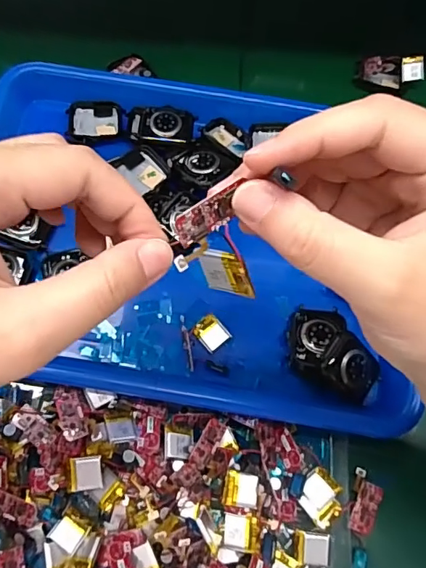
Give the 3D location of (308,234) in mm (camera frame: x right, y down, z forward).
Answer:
(28, -16, 152)

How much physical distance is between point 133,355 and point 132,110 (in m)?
0.199

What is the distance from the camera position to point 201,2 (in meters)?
0.958

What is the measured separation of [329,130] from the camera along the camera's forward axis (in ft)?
0.487

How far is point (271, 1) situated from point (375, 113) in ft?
3.156

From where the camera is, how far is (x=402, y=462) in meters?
0.339

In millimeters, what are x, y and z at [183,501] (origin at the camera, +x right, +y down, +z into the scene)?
(-20, 128, 302)

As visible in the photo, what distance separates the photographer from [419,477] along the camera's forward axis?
1.108ft

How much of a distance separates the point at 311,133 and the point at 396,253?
4.5 centimetres

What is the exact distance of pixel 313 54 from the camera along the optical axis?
0.996 meters

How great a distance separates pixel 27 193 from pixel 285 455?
257 millimetres

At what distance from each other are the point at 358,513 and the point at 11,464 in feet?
0.705

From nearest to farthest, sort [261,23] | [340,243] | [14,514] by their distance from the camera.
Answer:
[340,243] → [14,514] → [261,23]

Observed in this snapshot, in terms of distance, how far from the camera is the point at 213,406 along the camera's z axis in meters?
0.327

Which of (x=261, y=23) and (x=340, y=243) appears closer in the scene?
(x=340, y=243)

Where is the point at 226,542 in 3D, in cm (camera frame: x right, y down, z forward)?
(0.4, 14.9, 30.0)

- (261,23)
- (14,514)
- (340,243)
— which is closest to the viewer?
(340,243)

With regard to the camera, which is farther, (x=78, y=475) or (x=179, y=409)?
(x=179, y=409)

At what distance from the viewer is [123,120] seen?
0.383 metres

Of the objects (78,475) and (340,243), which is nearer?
(340,243)

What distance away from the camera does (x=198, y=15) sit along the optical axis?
96.8cm

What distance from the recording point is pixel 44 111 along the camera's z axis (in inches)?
14.75

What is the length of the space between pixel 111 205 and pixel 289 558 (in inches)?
10.06
